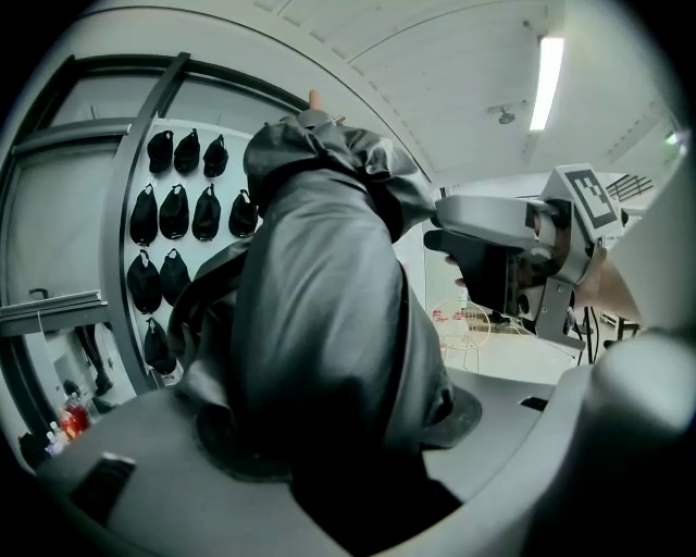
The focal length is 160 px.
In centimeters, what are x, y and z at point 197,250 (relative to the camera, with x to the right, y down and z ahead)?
(-72.1, -13.7, 62.6)

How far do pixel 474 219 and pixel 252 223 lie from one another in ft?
3.101

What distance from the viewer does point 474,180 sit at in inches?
92.27

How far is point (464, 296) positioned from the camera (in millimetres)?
2496

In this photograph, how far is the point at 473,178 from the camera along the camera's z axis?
92.39 inches

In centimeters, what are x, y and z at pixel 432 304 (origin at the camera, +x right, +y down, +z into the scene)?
(112.6, 32.9, 197.9)

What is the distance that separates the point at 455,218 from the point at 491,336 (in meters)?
2.773

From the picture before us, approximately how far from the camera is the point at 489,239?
9.6 cm

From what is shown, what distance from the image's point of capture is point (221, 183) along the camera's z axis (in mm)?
675

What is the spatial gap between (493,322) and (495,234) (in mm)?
3021

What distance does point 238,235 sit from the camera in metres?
0.764

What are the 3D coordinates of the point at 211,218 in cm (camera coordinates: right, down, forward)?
(-63.2, -28.7, 61.5)

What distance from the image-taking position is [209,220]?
0.610m

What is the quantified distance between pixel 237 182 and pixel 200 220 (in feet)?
1.044

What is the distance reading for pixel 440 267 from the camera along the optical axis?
1.898 meters

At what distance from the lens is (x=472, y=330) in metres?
2.092

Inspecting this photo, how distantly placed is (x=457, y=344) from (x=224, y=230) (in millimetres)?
2094
